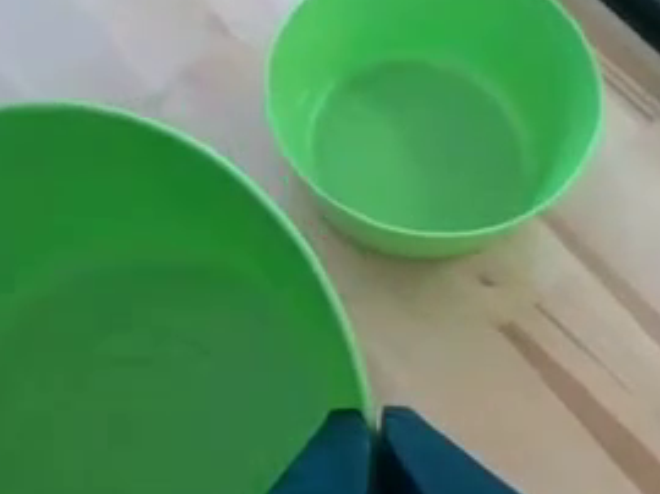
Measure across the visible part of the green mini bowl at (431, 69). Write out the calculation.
Actual size ≈ 11.3 cm
Edges: (301, 176), (566, 14)
Size in pixels = √((566 − 301)² + (176 − 14)²) = 311 px
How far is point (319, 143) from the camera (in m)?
0.32
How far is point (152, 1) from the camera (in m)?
0.34
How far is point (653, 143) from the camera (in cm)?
31.9
